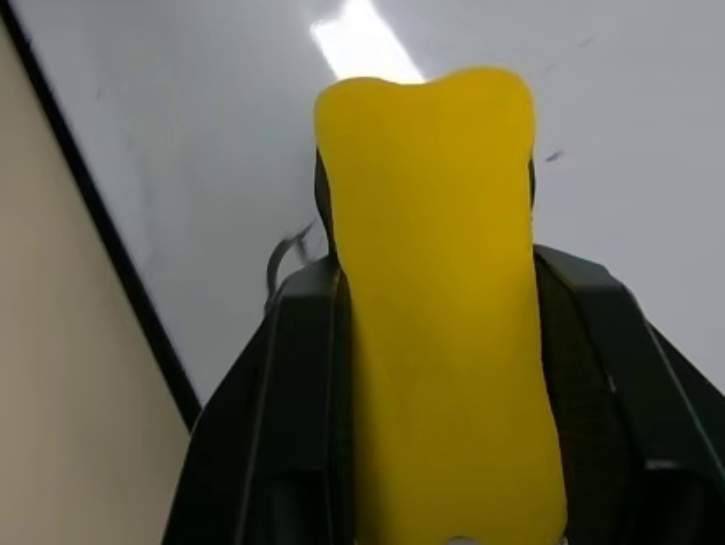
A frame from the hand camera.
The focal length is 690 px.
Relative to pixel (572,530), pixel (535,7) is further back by 7.0 centimetres.
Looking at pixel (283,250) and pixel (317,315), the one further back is pixel (283,250).
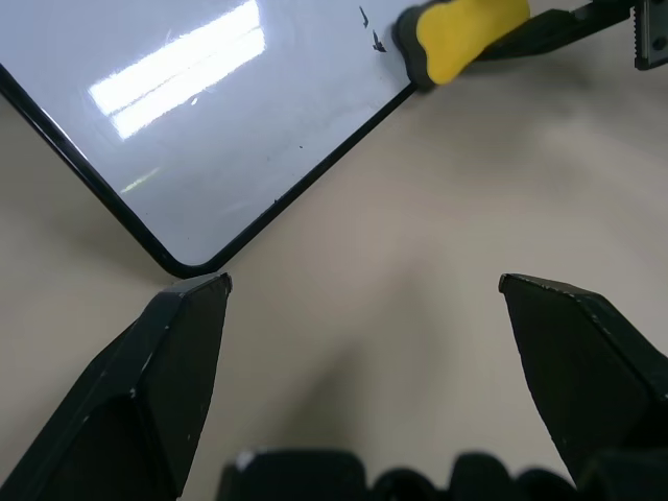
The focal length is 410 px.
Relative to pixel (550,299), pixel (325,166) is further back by 7.2 centimetres.
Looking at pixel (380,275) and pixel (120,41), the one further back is pixel (380,275).
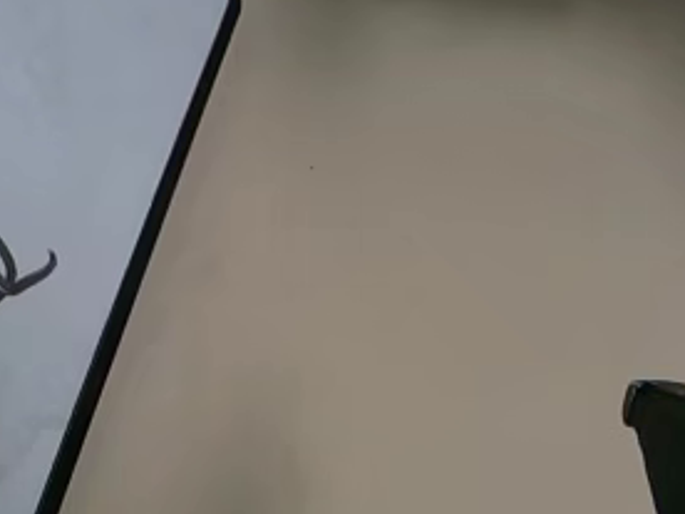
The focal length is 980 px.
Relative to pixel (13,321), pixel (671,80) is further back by 12.6 centimetres.
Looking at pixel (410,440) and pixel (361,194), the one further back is pixel (361,194).
